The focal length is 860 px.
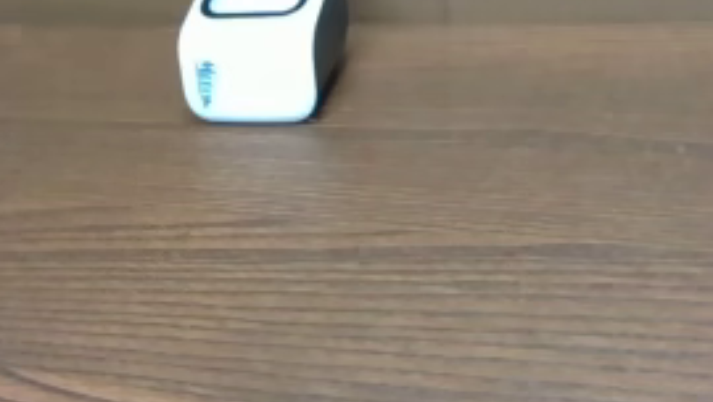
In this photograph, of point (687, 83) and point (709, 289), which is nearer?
point (709, 289)

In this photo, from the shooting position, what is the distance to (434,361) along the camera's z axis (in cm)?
35.2

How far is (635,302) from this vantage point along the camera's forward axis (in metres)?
0.365

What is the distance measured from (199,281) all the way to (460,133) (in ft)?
0.586

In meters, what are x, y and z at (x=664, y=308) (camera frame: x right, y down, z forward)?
(0.126, 0.043, 0.359)

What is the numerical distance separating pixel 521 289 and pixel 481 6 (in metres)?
0.309

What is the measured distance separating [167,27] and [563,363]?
487mm

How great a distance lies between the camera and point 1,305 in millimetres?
419

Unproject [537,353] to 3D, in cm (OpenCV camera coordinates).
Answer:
(7.2, 5.9, 34.9)

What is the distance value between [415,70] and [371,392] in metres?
0.288

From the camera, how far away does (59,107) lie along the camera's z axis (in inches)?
23.80

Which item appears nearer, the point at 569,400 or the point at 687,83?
the point at 569,400

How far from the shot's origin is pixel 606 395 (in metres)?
0.327

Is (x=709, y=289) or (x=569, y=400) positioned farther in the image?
(x=709, y=289)

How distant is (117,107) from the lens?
1.941 ft

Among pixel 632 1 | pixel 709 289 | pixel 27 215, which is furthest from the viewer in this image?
pixel 632 1

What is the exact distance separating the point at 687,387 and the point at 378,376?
0.116m

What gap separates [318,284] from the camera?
1.317 ft

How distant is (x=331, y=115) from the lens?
54.2 cm

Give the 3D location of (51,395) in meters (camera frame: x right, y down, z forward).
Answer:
(-0.126, 0.079, 0.365)

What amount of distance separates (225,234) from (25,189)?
14.7 centimetres

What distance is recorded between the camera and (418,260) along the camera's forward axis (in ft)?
1.335

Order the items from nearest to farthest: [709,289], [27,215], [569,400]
[569,400] < [709,289] < [27,215]
